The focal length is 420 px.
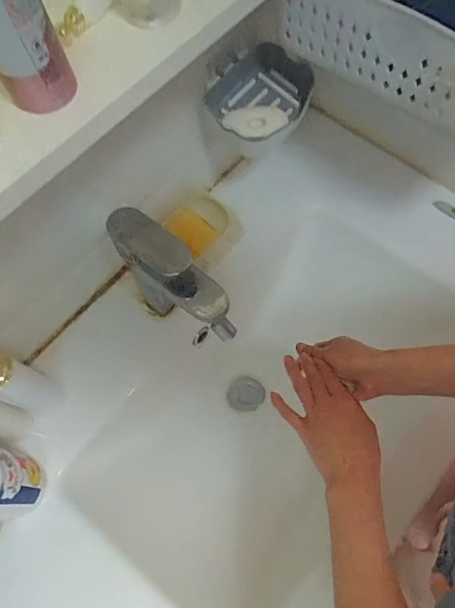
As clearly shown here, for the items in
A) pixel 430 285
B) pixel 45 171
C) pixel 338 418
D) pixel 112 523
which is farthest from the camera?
pixel 430 285

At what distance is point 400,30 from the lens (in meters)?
0.425

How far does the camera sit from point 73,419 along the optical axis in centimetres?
58.2

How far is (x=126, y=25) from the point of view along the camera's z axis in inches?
14.02

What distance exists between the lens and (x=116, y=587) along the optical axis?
1.480ft

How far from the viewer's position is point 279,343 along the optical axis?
712 mm

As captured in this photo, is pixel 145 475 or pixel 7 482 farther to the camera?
pixel 145 475

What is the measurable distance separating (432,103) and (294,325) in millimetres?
362

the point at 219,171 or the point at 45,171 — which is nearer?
the point at 45,171

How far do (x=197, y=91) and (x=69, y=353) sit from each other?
371 mm

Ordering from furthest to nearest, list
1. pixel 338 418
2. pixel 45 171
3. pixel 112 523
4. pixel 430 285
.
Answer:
pixel 430 285
pixel 112 523
pixel 338 418
pixel 45 171

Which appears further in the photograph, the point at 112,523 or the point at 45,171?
the point at 112,523

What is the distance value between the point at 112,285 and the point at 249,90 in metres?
0.310

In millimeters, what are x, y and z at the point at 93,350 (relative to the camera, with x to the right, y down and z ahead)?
(-191, 73, 626)

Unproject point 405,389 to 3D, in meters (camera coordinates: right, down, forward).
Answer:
(0.193, 0.095, 0.435)

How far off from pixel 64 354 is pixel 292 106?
0.448 meters

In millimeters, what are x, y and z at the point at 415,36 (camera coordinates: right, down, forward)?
(173, -236, 417)

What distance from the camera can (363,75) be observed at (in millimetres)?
481

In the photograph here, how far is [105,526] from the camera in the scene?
1.624 feet

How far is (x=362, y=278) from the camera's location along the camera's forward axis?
0.667 m

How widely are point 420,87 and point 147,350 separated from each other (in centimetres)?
48.0

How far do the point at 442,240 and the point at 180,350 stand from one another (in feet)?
1.431

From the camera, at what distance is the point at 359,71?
1.577 ft
